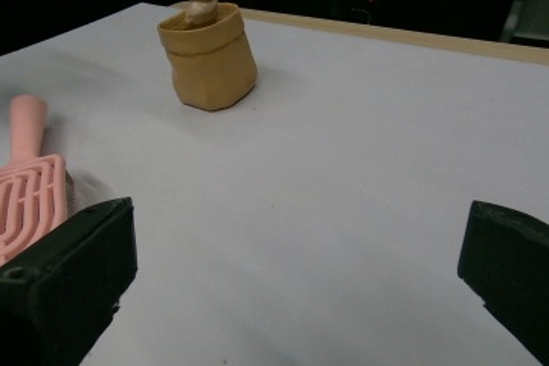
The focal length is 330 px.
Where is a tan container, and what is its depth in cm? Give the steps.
Location: (208, 49)
Edge pixels: (201, 27), (223, 106)
Span in the image = √((223 - 201)² + (106 - 27)²) = 82 px
Actual span ≈ 7.2 cm
Distance = focal length × actual span / span in the image = 330 × 7.2 / 82 = 29.0 cm
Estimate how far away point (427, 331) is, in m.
0.155
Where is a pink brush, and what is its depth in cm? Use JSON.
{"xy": [3, 206], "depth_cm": 20.5}
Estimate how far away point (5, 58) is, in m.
0.493
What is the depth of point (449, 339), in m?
0.151
